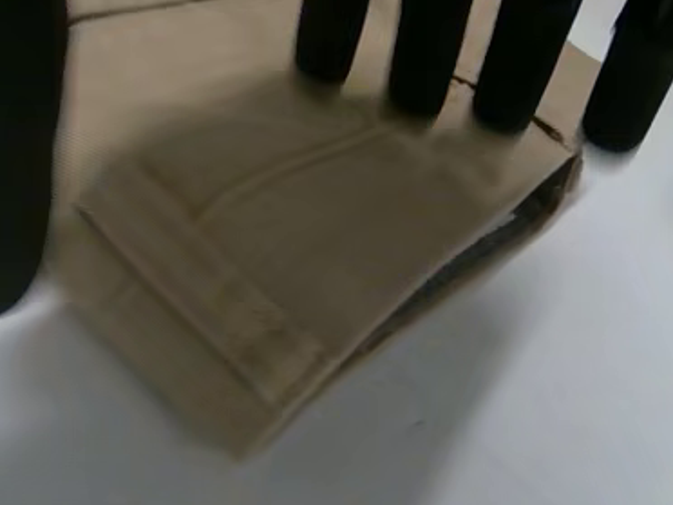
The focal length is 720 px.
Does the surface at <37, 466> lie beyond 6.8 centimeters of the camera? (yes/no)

yes

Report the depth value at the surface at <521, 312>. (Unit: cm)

21.3 centimeters

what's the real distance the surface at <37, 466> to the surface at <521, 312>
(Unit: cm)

14.1 centimeters

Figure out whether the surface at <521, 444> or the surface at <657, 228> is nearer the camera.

the surface at <521, 444>

